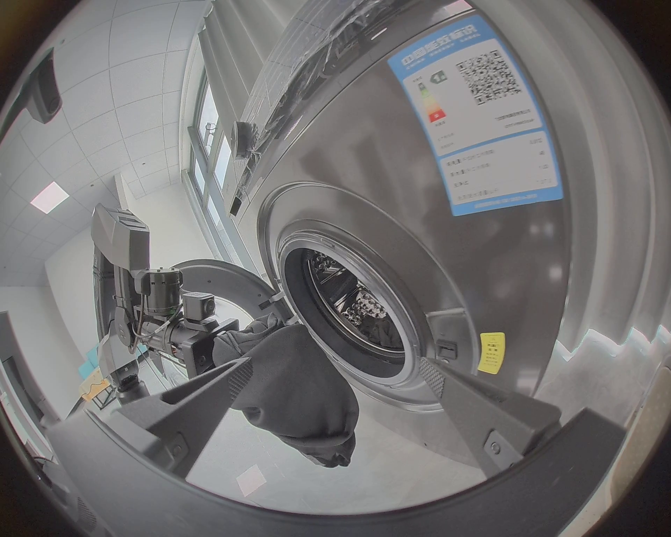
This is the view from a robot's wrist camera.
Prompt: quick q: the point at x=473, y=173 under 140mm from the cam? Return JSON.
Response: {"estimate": true}

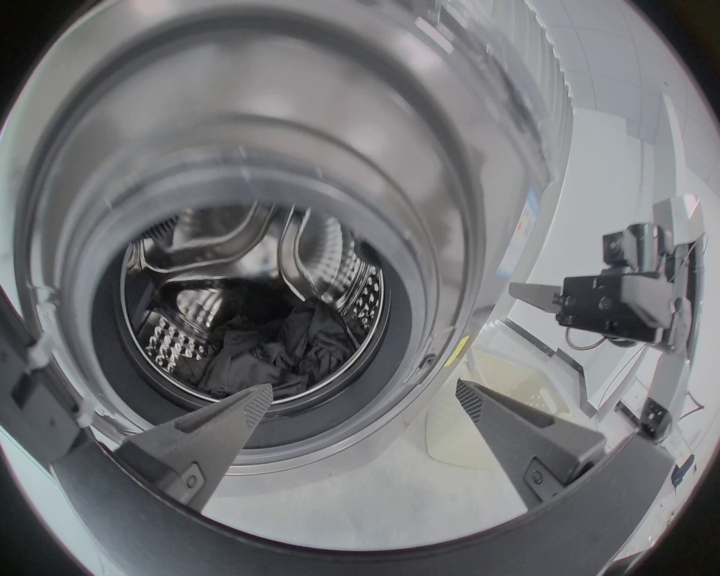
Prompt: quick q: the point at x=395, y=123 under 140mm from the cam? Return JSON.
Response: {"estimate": true}

